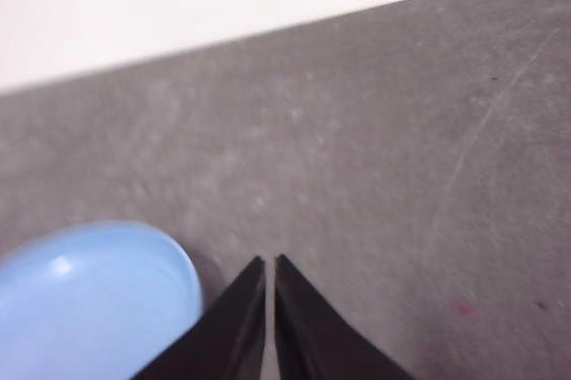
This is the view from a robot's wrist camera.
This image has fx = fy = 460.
Operator: The blue plate at 66,310: how do the jaws need to move on all three axes to get there?
Robot: Move 0.135 m to the left, 0.133 m down and 0.148 m forward.
